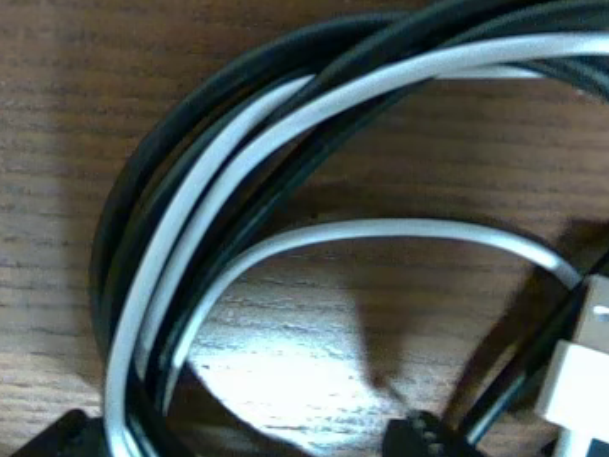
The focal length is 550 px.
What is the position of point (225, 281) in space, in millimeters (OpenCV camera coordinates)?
(-13, 9, 92)

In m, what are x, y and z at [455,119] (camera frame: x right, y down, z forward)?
(0.025, -0.018, 0.096)

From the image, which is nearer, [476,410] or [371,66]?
[371,66]

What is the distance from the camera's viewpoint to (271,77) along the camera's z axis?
8.8cm

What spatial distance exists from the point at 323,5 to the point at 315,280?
46 mm

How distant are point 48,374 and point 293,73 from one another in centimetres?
7.2

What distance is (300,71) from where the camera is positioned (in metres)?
0.087

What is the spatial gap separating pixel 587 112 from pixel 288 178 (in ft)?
0.171

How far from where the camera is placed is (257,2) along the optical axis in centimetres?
8.7

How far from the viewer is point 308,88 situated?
3.37 inches

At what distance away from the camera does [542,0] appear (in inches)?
3.46

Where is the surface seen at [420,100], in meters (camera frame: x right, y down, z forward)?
(0.019, -0.021, 0.094)

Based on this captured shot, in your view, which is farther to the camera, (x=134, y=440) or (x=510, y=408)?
(x=510, y=408)

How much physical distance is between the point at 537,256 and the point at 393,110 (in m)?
0.037

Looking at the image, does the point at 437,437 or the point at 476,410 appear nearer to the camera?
the point at 437,437

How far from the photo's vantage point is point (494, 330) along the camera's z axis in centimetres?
10.7

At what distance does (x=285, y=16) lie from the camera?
0.088 meters

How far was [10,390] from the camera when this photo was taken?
3.97 inches

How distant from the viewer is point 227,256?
0.294 feet

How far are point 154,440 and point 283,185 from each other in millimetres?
48

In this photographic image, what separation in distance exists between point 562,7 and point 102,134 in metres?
0.075
